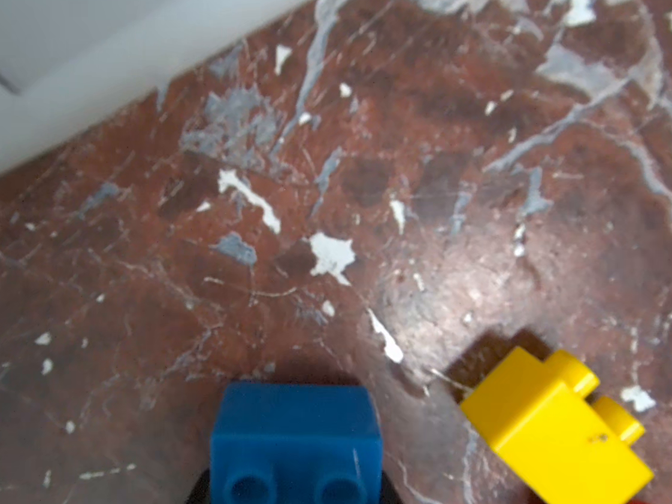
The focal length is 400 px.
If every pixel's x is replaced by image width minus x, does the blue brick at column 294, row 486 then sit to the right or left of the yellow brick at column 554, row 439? right
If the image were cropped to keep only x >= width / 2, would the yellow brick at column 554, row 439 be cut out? no
